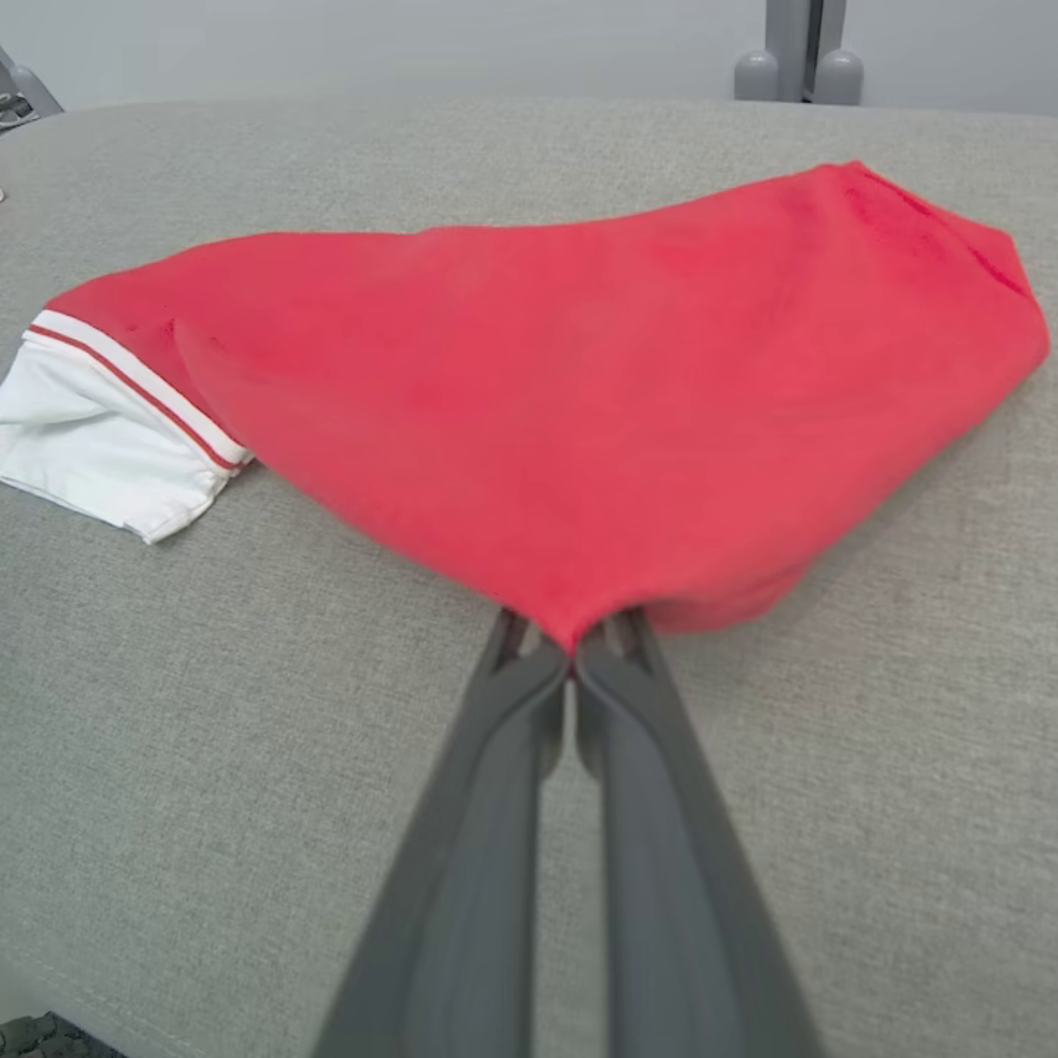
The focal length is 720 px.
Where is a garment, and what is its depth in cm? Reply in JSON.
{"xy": [604, 409], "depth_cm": 24.7}
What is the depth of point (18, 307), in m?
0.402
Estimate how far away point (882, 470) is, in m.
0.220
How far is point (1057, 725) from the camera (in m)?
0.210
